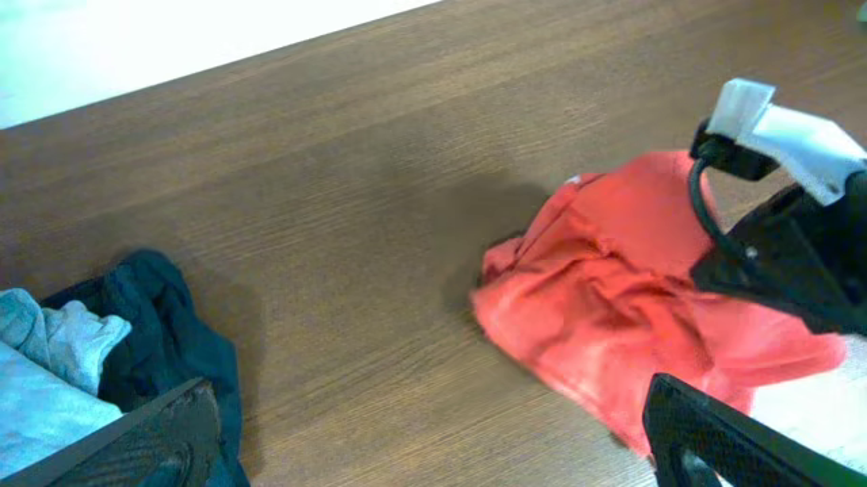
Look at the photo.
If we only count the gripper's forward direction, how far is the red cloth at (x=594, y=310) from the fingertips?
[a] 10.2 inches
[b] 5.4 inches
a
What lateral correction lines the TCP up with the red cloth?
[a] left by 5.7 inches
[b] right by 5.7 inches
b
